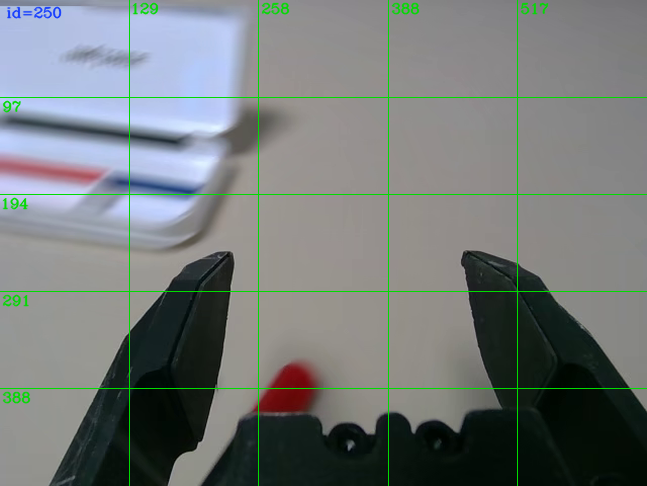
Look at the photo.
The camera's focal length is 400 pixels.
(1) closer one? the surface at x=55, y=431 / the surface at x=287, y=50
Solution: the surface at x=55, y=431
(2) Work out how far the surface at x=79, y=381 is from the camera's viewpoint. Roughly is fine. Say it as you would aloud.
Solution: seventeen centimetres
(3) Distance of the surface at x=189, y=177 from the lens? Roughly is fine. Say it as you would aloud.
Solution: twenty-seven centimetres
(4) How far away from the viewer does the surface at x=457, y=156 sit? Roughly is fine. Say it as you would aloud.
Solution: thirty centimetres
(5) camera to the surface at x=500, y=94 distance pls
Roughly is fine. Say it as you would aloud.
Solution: thirty-eight centimetres
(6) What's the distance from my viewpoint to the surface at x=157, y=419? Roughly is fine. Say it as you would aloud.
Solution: eight centimetres
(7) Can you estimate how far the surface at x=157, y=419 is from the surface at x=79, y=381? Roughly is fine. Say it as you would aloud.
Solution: eleven centimetres
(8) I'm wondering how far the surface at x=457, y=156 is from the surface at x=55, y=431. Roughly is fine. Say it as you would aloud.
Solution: twenty-nine centimetres
